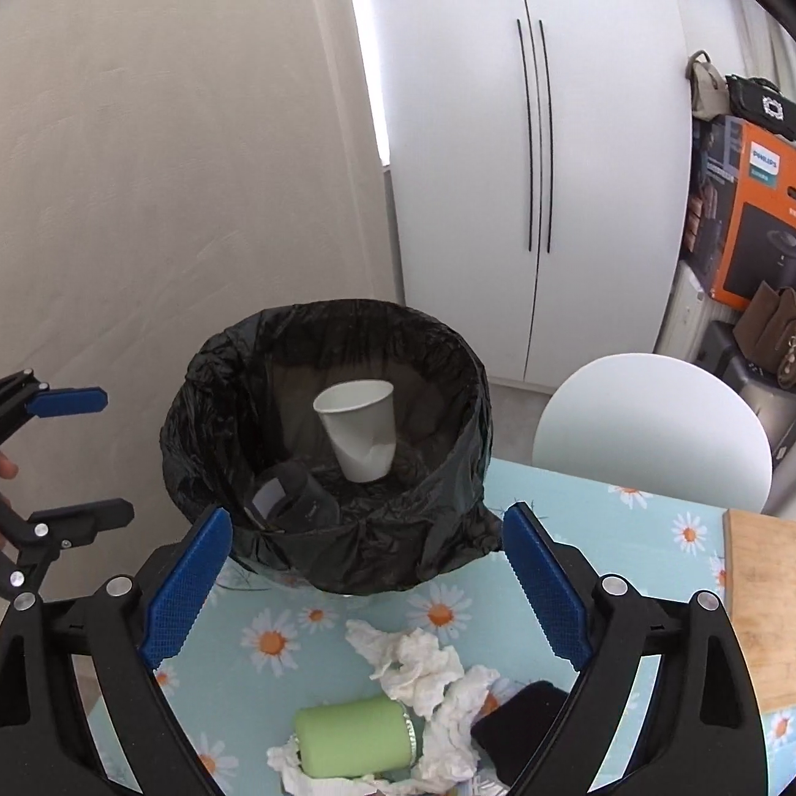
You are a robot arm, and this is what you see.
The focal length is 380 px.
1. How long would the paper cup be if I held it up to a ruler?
Around 107 mm
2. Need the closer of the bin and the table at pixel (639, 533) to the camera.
The bin
